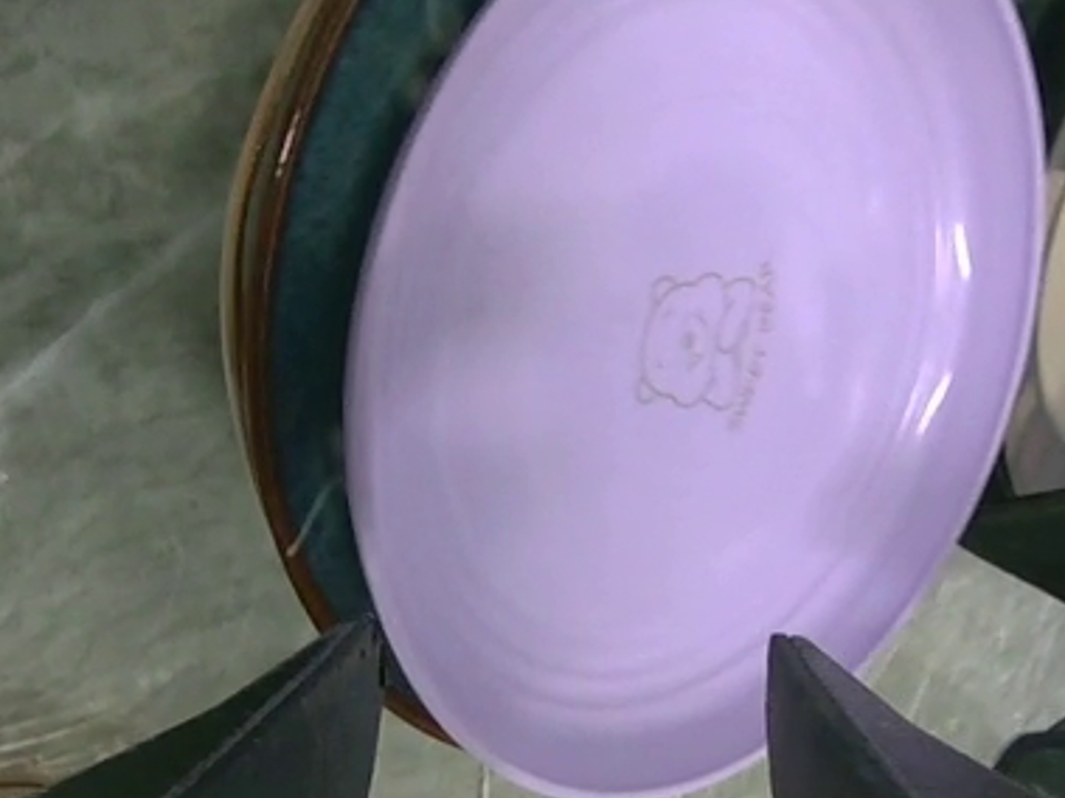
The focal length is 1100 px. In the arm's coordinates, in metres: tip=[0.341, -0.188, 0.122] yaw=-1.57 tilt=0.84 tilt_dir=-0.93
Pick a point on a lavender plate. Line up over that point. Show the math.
Lavender plate: pixel (692, 318)
Spot straight below the gripper: (382, 534)
Gap right in the picture ≈ 0.090 m
Gap up in the picture ≈ 0.020 m
Picture right, in the arm's axes = (cos(yaw), sin(yaw)) = (cos(-1.57), sin(-1.57)) = (0.001, -1.000)
Picture up, in the arm's axes = (-sin(yaw), cos(yaw)) = (1.000, 0.001)
Move = gap right · picture right + gap up · picture up = 0.090 · (0.001, -1.000) + 0.020 · (1.000, 0.001) = (0.020, -0.090) m
Goal = tip + move = (0.341, -0.188) + (0.020, -0.090) = (0.361, -0.278) m
Length of the move = √(0.020² + (-0.090)²) = 0.092 m
Lined up already (within 0.02 m)? 0.092 ≥ 0.02, so no
